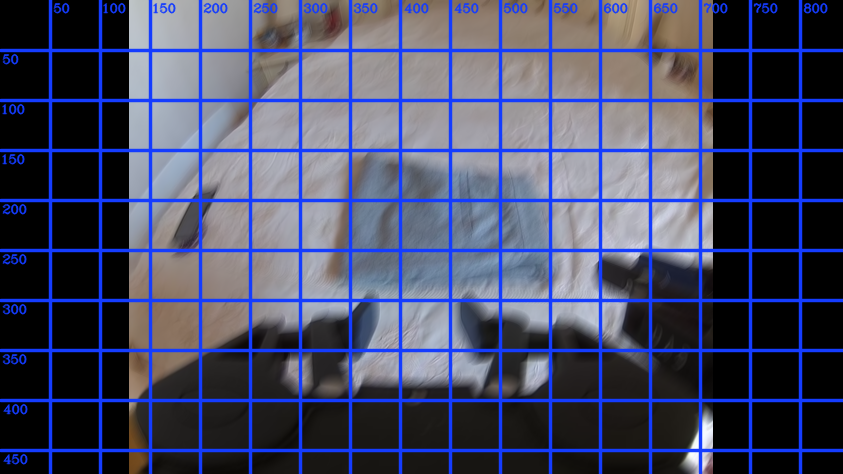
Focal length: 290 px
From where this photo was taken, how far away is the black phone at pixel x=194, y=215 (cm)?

49.6

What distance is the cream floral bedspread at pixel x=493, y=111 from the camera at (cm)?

62.7

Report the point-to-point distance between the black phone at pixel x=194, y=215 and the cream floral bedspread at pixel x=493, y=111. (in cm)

73.4

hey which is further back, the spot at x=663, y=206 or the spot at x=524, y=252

spot at x=663, y=206

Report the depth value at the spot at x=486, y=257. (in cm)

36.3

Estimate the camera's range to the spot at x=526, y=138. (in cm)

56.1

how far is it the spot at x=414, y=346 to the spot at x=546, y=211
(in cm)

30.3

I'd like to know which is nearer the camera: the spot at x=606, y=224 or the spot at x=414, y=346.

spot at x=414, y=346

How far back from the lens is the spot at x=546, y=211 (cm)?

45.2

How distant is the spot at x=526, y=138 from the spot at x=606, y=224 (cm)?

24.8

